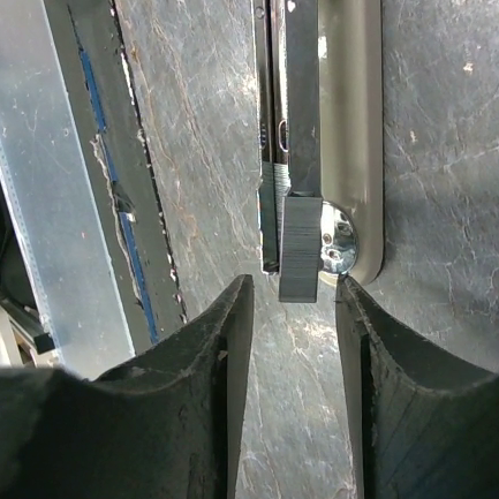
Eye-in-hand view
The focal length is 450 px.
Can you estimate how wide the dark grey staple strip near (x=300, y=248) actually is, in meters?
0.013 m.
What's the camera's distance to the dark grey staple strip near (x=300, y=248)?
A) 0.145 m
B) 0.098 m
A) 0.145 m
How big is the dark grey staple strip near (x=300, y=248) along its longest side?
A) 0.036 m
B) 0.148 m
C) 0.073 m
A) 0.036 m
